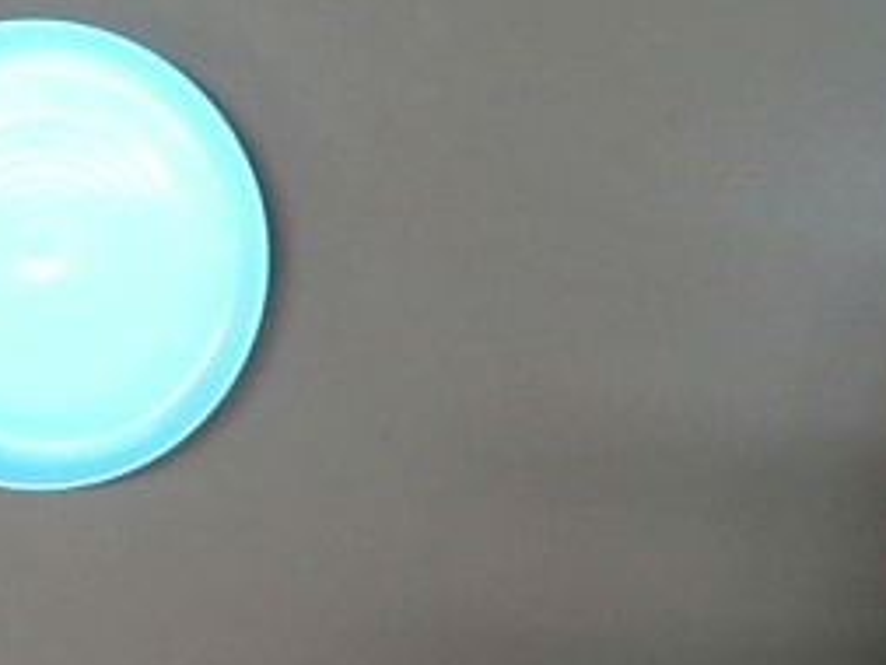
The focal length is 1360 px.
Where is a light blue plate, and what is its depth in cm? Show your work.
Location: (33, 232)
Edges: (36, 22), (36, 488)
Span in the image = 488 - 22 = 466 px
Real span ≈ 18.5 cm
Distance from the camera = focal length · real span / span in the image = 1360 · 18.5 / 466 = 54.0 cm
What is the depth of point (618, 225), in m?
0.548
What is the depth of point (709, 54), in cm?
53.7
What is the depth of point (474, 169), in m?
0.547
